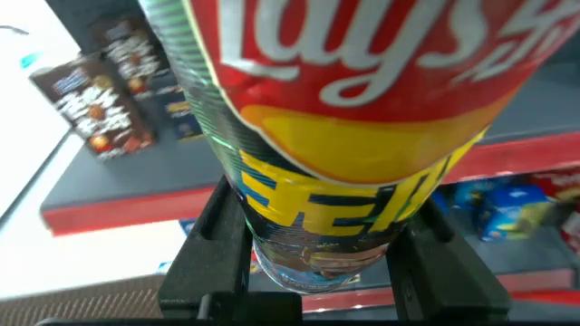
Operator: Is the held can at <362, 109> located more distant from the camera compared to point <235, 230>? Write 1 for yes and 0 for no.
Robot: 0
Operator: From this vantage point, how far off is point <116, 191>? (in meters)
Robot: 0.39 meters
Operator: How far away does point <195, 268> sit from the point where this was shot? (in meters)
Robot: 0.07 meters
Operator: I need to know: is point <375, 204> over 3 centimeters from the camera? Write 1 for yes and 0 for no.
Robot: 1
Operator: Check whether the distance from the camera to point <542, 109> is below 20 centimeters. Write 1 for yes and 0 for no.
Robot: 0
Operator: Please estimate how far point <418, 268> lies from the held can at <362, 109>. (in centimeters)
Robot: 5 centimeters
